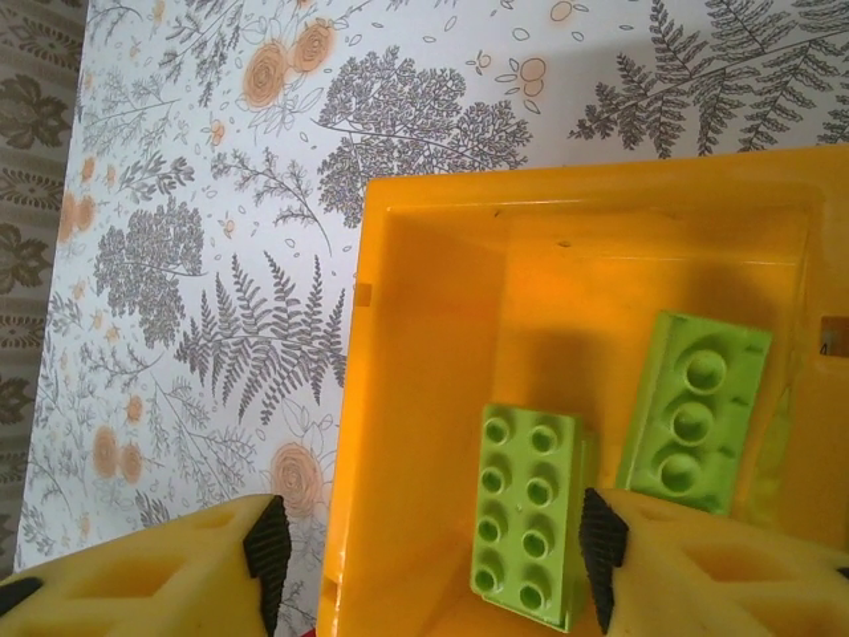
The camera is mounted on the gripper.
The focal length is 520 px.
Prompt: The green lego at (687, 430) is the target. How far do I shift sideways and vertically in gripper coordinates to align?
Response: Right 7.5 cm, down 2.2 cm

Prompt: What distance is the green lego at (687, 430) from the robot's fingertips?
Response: 9.4 cm

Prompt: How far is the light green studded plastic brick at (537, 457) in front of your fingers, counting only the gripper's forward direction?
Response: 6.0 cm

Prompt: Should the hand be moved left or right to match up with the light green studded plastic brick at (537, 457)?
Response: Right

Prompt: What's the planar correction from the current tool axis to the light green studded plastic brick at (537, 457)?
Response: Right 3.4 cm, down 3.7 cm

